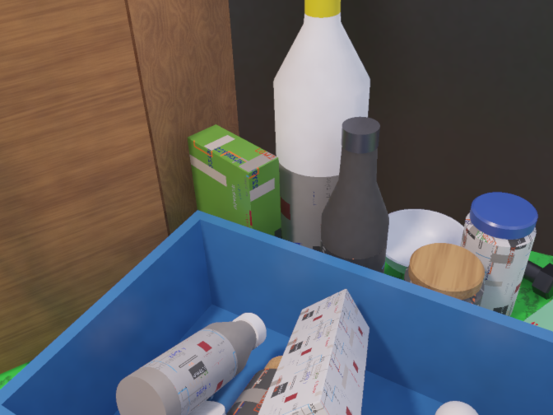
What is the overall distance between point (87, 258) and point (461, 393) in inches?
14.12

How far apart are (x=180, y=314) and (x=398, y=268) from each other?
0.239 m

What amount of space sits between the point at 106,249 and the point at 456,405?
33.7 centimetres

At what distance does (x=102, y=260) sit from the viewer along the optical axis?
0.551 metres

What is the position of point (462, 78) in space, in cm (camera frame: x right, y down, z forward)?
(27.9, -19.4, 88.0)

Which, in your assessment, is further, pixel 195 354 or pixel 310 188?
pixel 310 188

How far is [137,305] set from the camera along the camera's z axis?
1.640ft

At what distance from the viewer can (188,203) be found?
627 millimetres

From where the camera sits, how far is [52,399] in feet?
1.424

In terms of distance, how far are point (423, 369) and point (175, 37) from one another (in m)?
0.377

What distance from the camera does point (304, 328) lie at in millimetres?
436

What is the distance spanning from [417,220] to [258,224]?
0.787 ft

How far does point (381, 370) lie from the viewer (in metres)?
0.536

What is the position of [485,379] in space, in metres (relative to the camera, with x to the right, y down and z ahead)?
(0.170, 0.139, 0.475)

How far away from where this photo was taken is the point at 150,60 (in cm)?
49.9

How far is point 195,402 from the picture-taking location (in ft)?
1.300

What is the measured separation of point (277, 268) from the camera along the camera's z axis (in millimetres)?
533

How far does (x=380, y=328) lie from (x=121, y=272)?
25.9 cm

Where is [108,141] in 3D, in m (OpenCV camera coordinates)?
(-0.147, -0.058, 0.491)
